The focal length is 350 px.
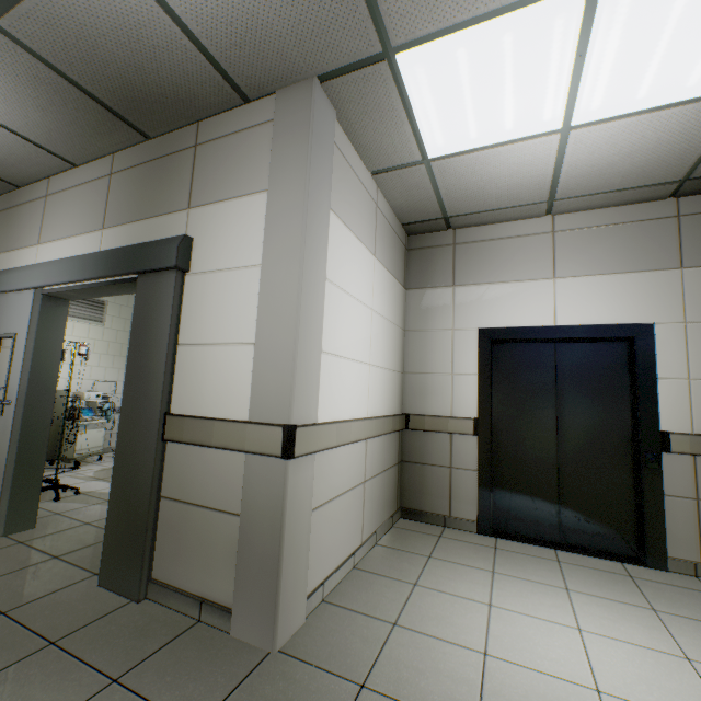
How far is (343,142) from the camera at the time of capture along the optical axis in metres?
2.63

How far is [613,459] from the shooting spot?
3281mm

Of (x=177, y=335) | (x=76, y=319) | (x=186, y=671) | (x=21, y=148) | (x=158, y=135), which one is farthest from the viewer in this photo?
(x=76, y=319)

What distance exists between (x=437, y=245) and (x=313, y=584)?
11.7ft

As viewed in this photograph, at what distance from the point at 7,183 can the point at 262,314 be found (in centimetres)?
364

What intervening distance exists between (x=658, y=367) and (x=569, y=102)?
2.38 m

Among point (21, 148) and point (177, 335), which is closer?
point (177, 335)

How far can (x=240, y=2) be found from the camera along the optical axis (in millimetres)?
1793

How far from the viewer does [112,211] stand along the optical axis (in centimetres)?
295

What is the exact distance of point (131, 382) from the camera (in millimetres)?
2438

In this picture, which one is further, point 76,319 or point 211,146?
point 76,319

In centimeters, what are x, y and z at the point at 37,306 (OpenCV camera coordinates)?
(-282, -40, 316)

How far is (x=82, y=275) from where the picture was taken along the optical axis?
2.78 m

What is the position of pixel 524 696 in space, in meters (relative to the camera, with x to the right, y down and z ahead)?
(0.80, 1.59, 1.61)

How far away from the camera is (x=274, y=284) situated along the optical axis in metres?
2.11

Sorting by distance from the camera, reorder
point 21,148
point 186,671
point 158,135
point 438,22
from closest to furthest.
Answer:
point 186,671
point 438,22
point 158,135
point 21,148

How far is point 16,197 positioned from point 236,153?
9.89ft

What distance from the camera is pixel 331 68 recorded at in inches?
83.9

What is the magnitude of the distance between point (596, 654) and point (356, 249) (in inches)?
116

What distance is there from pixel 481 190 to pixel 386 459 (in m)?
2.75

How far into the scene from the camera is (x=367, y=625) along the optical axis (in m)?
2.04

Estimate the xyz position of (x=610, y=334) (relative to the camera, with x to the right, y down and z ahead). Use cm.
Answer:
(245, -15, 330)

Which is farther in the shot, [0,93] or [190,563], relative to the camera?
[0,93]
